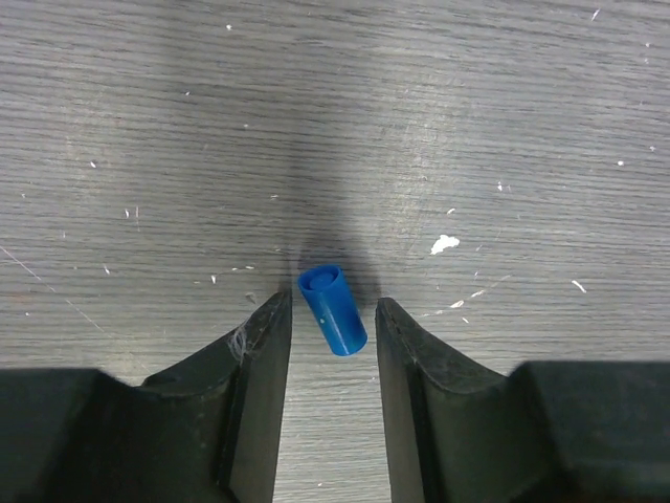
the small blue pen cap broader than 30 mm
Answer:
No
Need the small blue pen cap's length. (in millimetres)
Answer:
33
